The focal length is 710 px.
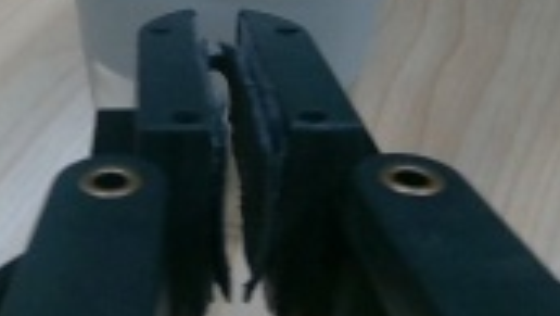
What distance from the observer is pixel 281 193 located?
3.19 inches

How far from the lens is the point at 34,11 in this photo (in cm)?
27.0

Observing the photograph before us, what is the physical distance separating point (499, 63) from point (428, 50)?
2.6cm

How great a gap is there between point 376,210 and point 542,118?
0.21 metres

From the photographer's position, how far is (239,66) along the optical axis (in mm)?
99

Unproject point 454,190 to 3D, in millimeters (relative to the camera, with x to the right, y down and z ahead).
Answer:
(17, 3, 77)

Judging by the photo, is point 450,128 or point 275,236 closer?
point 275,236

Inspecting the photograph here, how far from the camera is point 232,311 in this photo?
0.21 metres

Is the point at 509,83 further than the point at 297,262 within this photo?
Yes

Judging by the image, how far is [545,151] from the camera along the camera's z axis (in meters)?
0.25

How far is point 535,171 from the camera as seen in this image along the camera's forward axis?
24.7cm

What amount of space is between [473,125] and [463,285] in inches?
7.87

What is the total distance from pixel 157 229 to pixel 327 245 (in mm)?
23

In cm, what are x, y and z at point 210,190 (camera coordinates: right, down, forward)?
(-0.8, 0.4, 8.3)

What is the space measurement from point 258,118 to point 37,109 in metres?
0.18

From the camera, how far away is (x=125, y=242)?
66 millimetres

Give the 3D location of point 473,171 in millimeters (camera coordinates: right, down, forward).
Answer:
(62, 3, 246)

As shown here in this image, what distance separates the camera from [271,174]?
0.08 m

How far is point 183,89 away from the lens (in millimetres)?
88

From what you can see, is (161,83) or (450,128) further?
(450,128)
